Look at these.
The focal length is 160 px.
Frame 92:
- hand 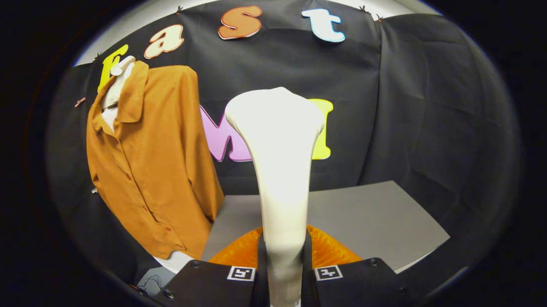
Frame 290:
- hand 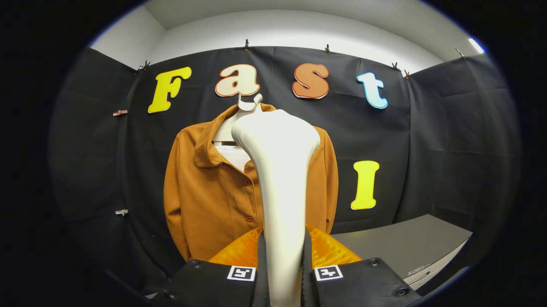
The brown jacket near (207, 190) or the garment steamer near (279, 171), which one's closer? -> garment steamer
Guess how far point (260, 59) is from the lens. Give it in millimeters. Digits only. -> 755
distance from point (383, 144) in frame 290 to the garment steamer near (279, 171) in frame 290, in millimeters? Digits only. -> 897
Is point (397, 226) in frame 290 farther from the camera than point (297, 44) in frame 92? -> no
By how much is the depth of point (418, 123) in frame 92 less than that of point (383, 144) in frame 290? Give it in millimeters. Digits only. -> 211
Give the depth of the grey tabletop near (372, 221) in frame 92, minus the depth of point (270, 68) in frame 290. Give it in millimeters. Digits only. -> -474
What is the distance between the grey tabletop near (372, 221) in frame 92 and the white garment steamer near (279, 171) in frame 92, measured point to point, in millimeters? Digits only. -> 317
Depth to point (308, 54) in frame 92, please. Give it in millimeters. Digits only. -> 565
